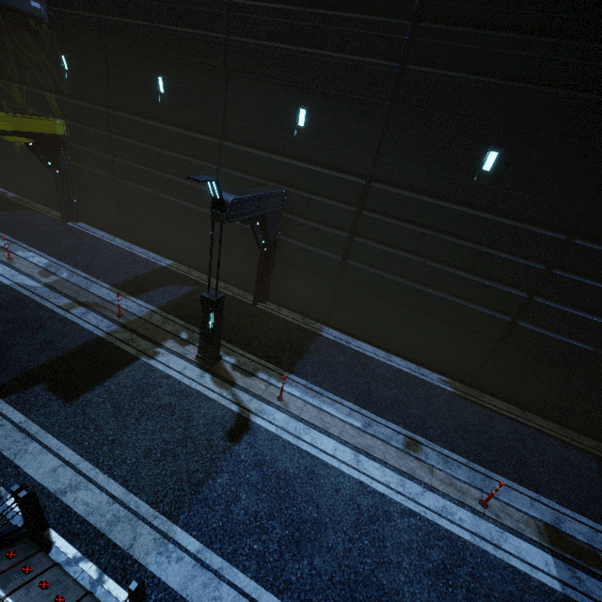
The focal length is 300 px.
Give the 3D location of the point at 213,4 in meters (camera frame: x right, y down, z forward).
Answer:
(-2.88, -9.71, 9.84)

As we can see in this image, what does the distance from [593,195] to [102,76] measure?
18308 millimetres

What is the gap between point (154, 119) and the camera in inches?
507

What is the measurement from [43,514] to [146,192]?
503 inches

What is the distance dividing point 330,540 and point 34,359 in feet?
29.2

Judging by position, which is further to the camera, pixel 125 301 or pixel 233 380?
pixel 125 301

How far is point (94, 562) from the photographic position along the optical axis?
510cm

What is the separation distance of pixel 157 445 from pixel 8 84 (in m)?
19.7

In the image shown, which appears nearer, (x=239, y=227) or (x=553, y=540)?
(x=553, y=540)

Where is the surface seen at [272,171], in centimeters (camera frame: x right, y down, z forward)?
(-107, -481, 1120)

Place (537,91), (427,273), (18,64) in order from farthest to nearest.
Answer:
(18,64), (427,273), (537,91)

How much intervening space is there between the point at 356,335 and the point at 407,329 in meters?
2.15

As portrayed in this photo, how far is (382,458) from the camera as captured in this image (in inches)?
313

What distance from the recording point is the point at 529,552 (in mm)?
6695

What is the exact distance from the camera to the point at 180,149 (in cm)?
1242

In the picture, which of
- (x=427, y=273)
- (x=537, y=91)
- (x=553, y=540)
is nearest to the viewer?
(x=553, y=540)

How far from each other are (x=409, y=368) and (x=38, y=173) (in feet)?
72.5

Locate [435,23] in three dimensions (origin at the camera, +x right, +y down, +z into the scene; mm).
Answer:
(3573, -7409, 8023)

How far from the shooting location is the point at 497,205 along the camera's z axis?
29.5 ft

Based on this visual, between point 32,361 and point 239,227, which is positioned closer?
point 32,361

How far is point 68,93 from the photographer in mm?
13961

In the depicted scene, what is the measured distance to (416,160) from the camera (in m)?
9.39

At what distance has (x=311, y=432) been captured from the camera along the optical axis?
27.0ft
